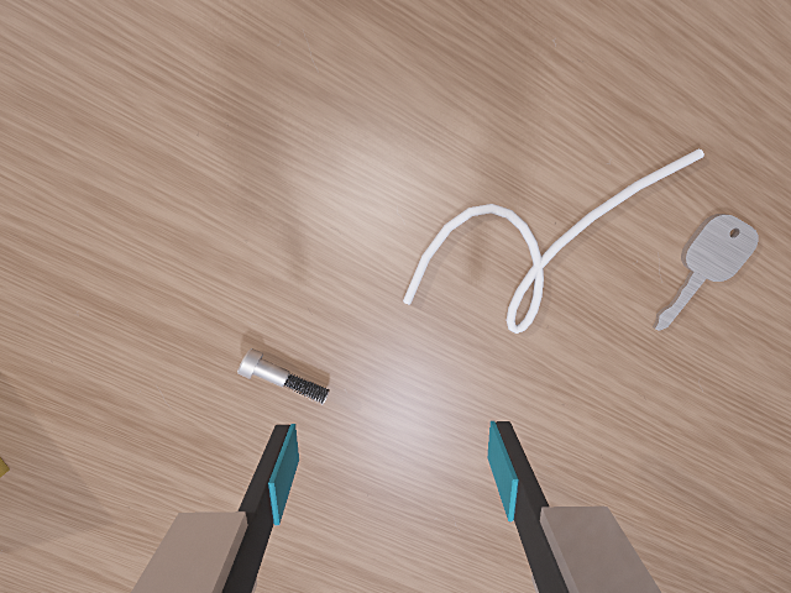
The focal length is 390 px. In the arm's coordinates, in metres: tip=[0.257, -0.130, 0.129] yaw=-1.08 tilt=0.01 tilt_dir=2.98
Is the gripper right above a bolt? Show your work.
Bolt: at (279, 377)
Going straight down, the gripper lands at: (393, 359)
Error right in the picture ≈ -0.049 m
Error up in the picture ≈ -0.003 m
Picture right, in the arm's axes = (cos(yaw), sin(yaw)) = (cos(-1.08), sin(-1.08)) = (0.471, -0.882)
Picture up, in the arm's axes = (-sin(yaw), cos(yaw)) = (0.882, 0.471)
Move = error right · picture right + error up · picture up = -0.049 · (0.471, -0.882) + (-0.003) · (0.882, 0.471) = (-0.026, 0.042) m
New position = tip + move = (0.257, -0.130) + (-0.026, 0.042) = (0.231, -0.088) m
Length of the move = √((-0.026)² + 0.042²) = 0.049 m
Lined up (within 0.02 m)? 0.049 ≥ 0.02, so no
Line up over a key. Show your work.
Key: at (711, 258)
Going straight down, the gripper lands at: (393, 359)
Error right in the picture ≈ 0.132 m
Error up in the picture ≈ 0.047 m
Picture right, in the arm's axes = (cos(yaw), sin(yaw)) = (cos(-1.08), sin(-1.08)) = (0.471, -0.882)
Picture up, in the arm's axes = (-sin(yaw), cos(yaw)) = (0.882, 0.471)
Move = error right · picture right + error up · picture up = 0.132 · (0.471, -0.882) + 0.047 · (0.882, 0.471) = (0.104, -0.094) m
New position = tip + move = (0.257, -0.130) + (0.104, -0.094) = (0.361, -0.224) m
Length of the move = √(0.104² + (-0.094)²) = 0.140 m
Lined up before moving (within 0.02 m)? 0.140 ≥ 0.02, so no
